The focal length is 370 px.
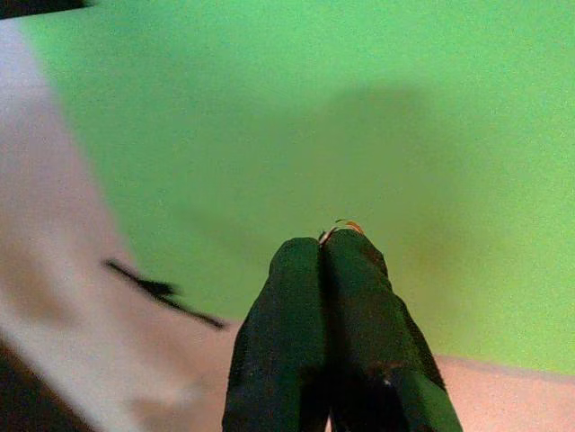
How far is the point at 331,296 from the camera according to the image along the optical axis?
0.071 meters

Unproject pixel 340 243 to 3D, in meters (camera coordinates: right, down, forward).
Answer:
(0.012, 0.007, 0.084)

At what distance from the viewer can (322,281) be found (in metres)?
0.076

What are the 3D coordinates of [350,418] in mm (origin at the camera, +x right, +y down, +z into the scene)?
(10, 33, 59)

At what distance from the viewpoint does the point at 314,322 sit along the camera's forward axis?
6.1 centimetres

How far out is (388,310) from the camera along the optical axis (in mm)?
63

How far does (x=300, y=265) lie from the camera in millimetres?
74

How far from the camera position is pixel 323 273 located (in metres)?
0.079

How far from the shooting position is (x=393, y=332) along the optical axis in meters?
0.060

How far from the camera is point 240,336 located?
6.6cm

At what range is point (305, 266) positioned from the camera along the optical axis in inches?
2.90

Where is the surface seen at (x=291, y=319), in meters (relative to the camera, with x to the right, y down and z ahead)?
(0.001, 0.018, 0.061)
